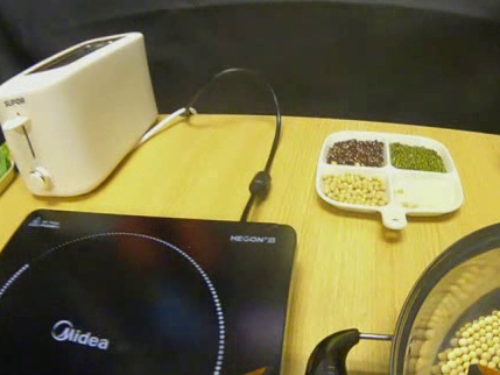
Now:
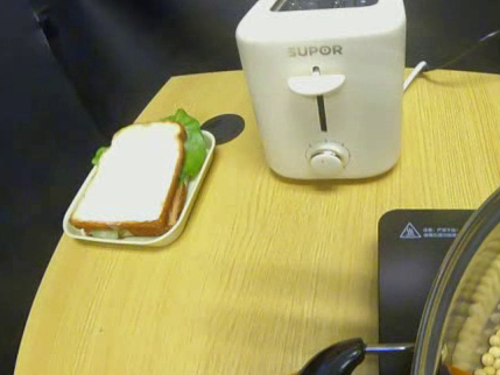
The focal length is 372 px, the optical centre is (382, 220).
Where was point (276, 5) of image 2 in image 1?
[41, 67]
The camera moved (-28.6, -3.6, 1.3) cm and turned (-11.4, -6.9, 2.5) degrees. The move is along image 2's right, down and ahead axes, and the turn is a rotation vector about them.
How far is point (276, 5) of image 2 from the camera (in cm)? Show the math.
In image 1: (41, 67)
Lens distortion: too large to triangulate
Depth ≈ 23.2 cm
